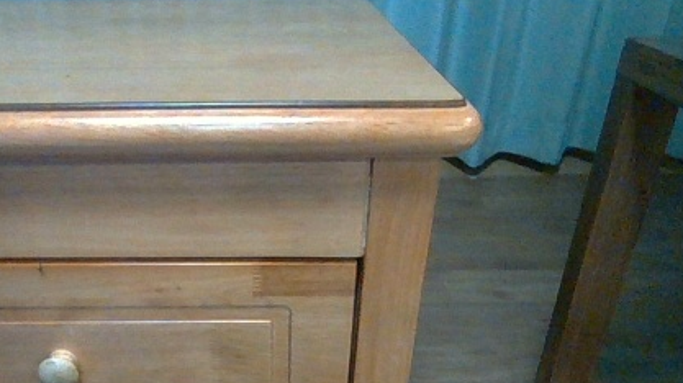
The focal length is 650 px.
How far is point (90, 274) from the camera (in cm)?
39.6
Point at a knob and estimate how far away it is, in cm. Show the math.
Position in the image: (58, 372)
Edge pixels: (39, 378), (76, 365)
Size in the image = √((76 - 39)² + (378 - 365)²) = 39 px
True size ≈ 2.5 cm
Depth = focal length · true size / size in the image = 650 · 2.5 / 39 = 41.7 cm
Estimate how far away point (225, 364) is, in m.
0.432
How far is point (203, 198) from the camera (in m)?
0.369
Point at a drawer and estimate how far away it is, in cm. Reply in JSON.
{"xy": [87, 351], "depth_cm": 42.5}
